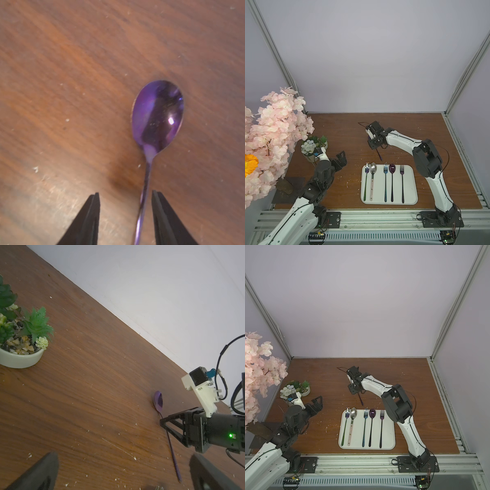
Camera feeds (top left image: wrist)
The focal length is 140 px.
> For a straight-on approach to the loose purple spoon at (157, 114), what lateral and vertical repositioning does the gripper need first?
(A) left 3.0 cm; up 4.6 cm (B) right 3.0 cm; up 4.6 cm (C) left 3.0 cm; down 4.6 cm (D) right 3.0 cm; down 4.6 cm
(B) right 3.0 cm; up 4.6 cm
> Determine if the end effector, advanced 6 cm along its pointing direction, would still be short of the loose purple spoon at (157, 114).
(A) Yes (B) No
(B) No
